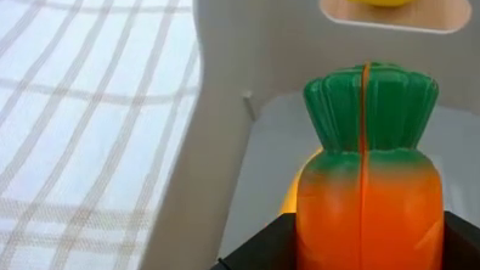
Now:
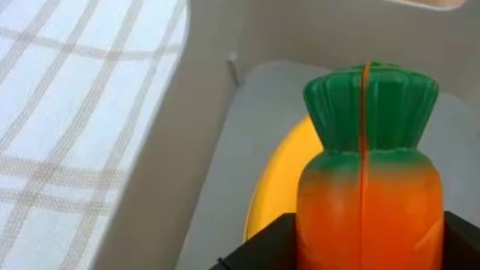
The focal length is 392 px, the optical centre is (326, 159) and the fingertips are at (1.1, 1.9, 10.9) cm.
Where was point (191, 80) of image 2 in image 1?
[209, 121]
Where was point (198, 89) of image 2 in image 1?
[216, 128]
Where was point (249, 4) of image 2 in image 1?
[260, 43]
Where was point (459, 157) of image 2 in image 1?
[476, 171]
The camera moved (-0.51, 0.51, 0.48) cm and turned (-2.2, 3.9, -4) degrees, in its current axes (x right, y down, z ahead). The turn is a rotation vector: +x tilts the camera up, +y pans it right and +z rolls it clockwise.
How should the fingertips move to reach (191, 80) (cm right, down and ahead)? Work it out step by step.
Same point in image 1: (209, 121)
Lens distortion: small
With the camera's turn undone = (209, 121) rotated by (2.2, -3.9, 4) degrees = (182, 95)
Disparity in y = 95 - 80 = 15 px
Pixels from centre = 95 - 159 = -64 px
Depth = (focal length * move down - pixels from centre * move ahead) / disparity = (392 * 0.51 - (-64) * 0.48) / 15 = (199.92 - (-30.72)) / 15 = 230.64 / 15 = 15.4 cm
Right of the camera = (x - centre x) * depth / focal length = (191 - 326) * 15.4 / 392 = -5.3 cm
Down from the camera = (y - centre y) * depth / focal length = (80 - 159) * 15.4 / 392 = -3.1 cm
From the fingertips = (right, down, depth) - fingertips = (-5.3, -3.1, 15.4) - (1.1, 1.9, 10.9) = (-6.4, -5.0, 4.5) cm
Between the fingers? no
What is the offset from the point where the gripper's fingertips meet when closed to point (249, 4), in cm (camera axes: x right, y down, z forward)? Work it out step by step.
Same point in image 1: (260, 43)
Lens distortion: small
With the camera's turn undone = (260, 43) rotated by (2.2, -3.9, 4) degrees = (240, 19)
Disparity in y = 19 - 4 = 15 px
Pixels from centre = 19 - 159 = -140 px
Depth = (focal length * move down - pixels from centre * move ahead) / disparity = (392 * 0.51 - (-140) * 0.48) / 15 = (199.92 - (-67.2)) / 15 = 267.12 / 15 = 17.8 cm
Right of the camera = (x - centre x) * depth / focal length = (249 - 326) * 17.8 / 392 = -3.5 cm
Down from the camera = (y - centre y) * depth / focal length = (4 - 159) * 17.8 / 392 = -7.0 cm
From the fingertips = (right, down, depth) - fingertips = (-3.5, -7.0, 17.8) - (1.1, 1.9, 10.9) = (-4.6, -8.9, 6.9) cm
Between the fingers? no
